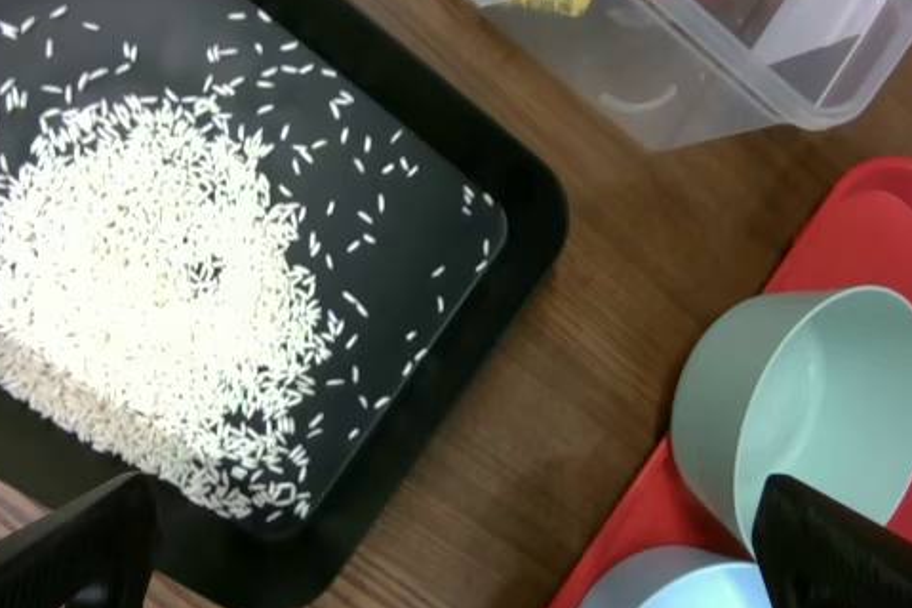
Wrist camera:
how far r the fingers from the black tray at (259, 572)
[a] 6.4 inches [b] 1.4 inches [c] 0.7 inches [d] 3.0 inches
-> [a] 6.4 inches
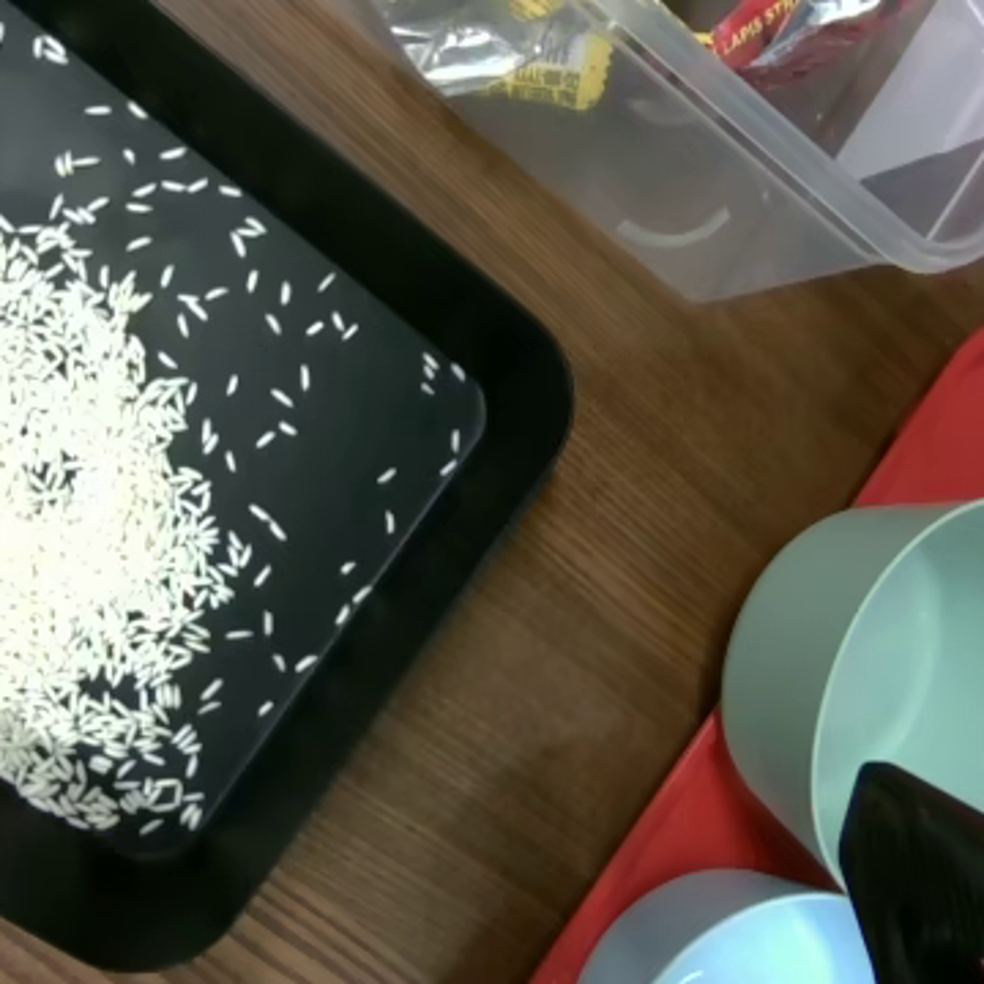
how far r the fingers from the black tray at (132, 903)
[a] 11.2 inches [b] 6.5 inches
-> [b] 6.5 inches
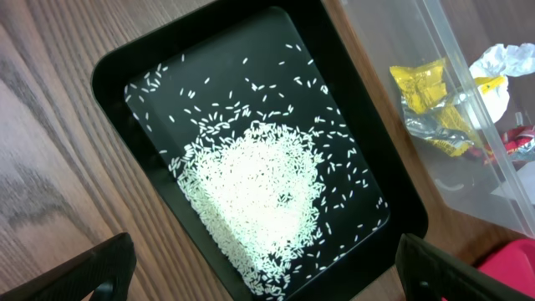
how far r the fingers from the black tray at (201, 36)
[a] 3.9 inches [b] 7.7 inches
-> [b] 7.7 inches
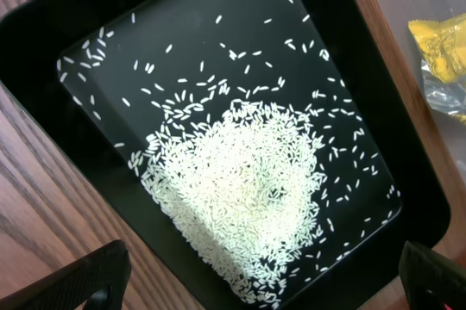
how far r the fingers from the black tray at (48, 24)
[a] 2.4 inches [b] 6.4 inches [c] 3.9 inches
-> [b] 6.4 inches
